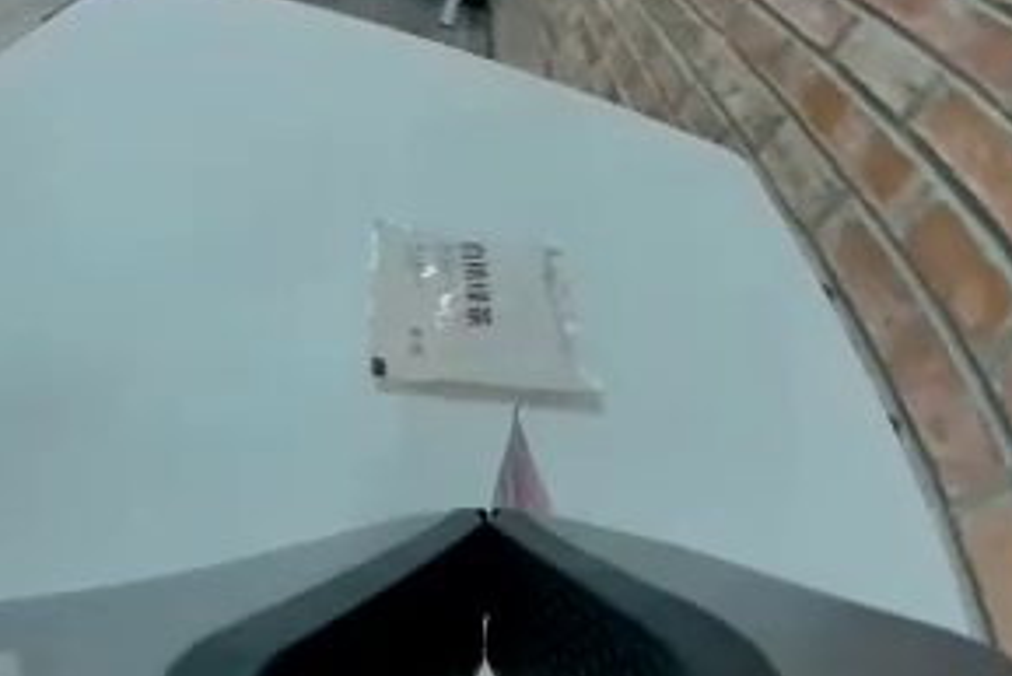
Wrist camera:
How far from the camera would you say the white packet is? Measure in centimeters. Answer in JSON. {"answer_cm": 22.2}
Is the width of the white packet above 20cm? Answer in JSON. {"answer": false}
